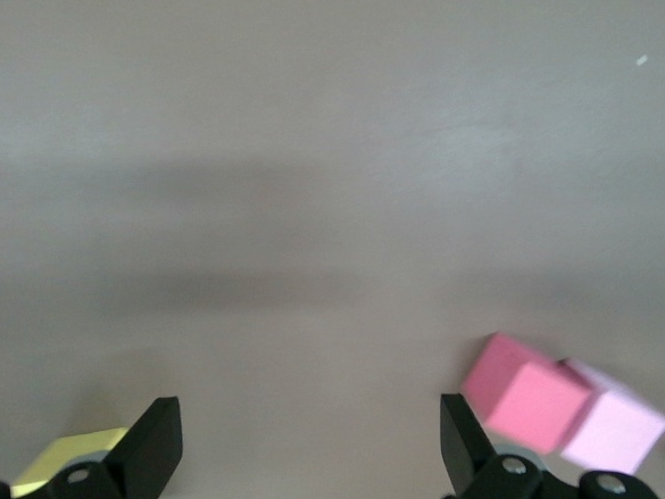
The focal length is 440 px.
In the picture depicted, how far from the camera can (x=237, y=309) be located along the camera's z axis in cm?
37.9

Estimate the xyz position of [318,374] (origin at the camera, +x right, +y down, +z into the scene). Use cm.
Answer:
(-1.2, 11.1, 39.2)

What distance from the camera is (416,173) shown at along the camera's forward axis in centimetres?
35.7

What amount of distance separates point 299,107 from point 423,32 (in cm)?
11.2

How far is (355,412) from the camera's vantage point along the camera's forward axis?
0.40 metres

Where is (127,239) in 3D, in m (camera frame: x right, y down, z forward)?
(-0.170, -0.009, 0.367)

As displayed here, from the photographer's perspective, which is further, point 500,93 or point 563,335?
point 563,335

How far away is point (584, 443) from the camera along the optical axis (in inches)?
13.64

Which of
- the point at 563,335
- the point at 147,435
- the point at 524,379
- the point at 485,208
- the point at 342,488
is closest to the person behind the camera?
the point at 147,435

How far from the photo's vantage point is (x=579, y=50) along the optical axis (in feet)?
1.11

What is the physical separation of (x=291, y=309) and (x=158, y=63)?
22.4 cm

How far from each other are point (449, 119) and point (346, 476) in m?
0.33

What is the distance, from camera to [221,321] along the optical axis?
1.251 ft

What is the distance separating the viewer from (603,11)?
0.33 m

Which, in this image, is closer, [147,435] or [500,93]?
[147,435]

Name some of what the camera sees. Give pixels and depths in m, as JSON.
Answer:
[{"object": "red block", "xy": [525, 400], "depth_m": 0.338}]

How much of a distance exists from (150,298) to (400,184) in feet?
0.76

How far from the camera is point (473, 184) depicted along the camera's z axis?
1.178 ft
